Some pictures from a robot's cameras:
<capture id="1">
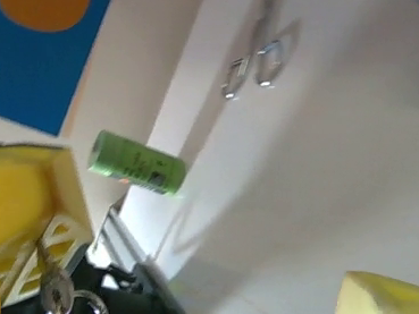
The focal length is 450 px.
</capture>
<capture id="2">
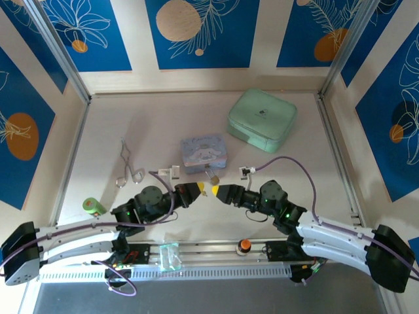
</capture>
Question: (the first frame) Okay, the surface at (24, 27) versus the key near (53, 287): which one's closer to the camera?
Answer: the key near (53, 287)

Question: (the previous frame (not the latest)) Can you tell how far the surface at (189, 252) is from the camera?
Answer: 46.1 centimeters

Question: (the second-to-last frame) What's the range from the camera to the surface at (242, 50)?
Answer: 51.5 centimeters

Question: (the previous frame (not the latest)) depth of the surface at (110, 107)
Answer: 72.3 centimeters

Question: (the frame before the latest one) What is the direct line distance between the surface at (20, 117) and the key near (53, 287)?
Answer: 60.9 centimeters

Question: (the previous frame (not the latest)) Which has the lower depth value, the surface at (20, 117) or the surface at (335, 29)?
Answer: the surface at (335, 29)

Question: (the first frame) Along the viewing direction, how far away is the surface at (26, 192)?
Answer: 11.4 centimeters

